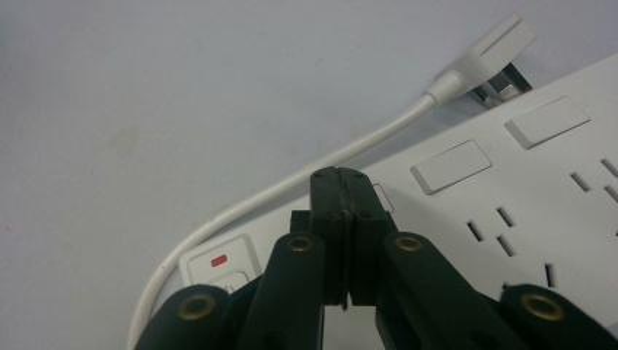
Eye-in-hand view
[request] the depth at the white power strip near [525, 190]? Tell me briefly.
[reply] Around 0.121 m.
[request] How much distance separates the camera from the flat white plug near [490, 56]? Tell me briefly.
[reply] 0.137 m.
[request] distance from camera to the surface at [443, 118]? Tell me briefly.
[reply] Around 0.166 m.
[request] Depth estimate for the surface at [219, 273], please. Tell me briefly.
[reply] That's 0.128 m.
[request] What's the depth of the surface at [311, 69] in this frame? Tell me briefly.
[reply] About 0.194 m.
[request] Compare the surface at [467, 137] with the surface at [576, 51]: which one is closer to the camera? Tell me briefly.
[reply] The surface at [467, 137] is nearer.
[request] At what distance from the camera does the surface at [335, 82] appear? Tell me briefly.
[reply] 0.188 m or so.
